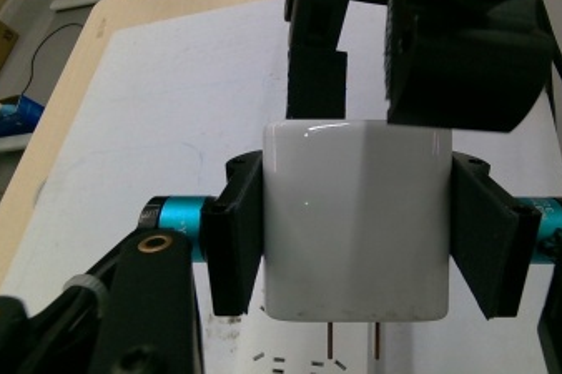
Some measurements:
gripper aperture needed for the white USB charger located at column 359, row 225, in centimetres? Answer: 4.6 cm
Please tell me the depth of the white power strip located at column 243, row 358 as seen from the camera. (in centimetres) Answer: 23.4 cm
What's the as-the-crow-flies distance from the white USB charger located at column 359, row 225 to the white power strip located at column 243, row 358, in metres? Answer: 0.193 m
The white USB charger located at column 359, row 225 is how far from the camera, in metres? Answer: 0.086 m
